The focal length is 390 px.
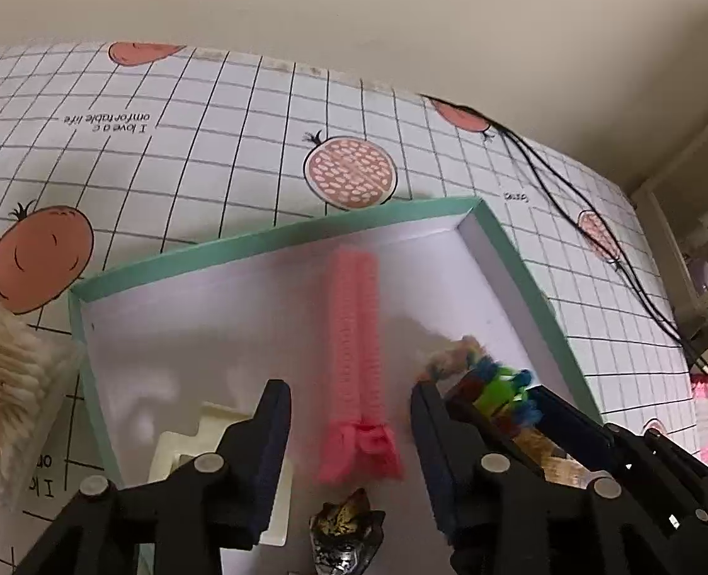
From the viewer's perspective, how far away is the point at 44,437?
10.4 centimetres

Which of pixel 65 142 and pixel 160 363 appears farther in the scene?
pixel 65 142

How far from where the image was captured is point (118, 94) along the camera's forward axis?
21.6 centimetres

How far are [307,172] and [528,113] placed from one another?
313mm

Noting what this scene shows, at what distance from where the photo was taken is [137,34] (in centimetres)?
27.2

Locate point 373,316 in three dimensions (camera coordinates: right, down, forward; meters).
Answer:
(0.009, 0.013, 0.170)

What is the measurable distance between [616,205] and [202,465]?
1.578ft

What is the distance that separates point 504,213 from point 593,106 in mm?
256

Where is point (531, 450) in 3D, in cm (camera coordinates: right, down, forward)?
(8.9, 8.1, 16.8)

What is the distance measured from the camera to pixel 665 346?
0.30 metres

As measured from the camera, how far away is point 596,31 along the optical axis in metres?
0.29

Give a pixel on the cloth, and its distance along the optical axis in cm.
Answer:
(224, 125), 23.2 cm

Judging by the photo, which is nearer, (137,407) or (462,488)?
(462,488)

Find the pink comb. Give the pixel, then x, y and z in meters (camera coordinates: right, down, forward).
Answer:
[356, 358], at (0.001, 0.029, 0.159)

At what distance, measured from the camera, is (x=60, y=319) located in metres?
0.14

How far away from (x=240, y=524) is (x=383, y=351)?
0.13 m

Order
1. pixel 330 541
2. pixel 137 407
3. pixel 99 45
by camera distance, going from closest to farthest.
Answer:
pixel 330 541 < pixel 137 407 < pixel 99 45

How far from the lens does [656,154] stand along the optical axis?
41.1 cm

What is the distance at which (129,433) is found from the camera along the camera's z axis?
0.441 ft
